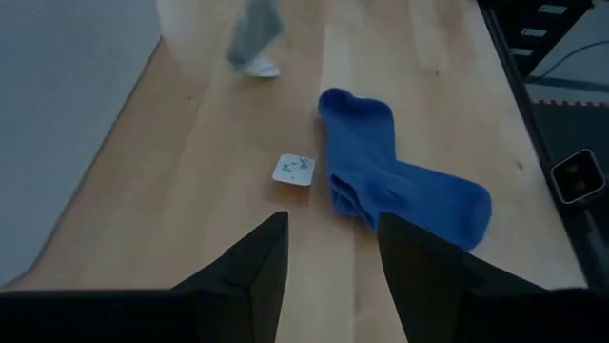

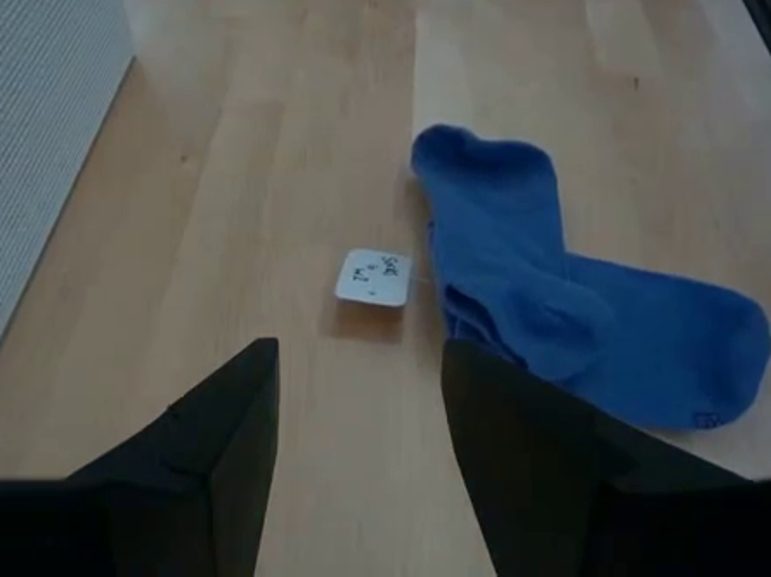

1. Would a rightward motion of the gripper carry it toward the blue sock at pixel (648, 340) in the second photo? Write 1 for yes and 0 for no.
1
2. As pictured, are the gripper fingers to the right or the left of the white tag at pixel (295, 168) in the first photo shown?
right
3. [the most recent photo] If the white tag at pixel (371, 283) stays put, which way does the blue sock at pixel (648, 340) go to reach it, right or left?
left
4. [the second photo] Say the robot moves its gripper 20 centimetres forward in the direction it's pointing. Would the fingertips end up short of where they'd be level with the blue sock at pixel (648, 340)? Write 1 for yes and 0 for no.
0
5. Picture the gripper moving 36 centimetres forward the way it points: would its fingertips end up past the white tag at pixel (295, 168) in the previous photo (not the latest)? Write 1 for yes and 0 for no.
1
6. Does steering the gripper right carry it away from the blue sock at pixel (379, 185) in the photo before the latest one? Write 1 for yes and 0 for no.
0
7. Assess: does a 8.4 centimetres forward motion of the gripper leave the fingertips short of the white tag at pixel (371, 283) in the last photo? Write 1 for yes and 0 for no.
1
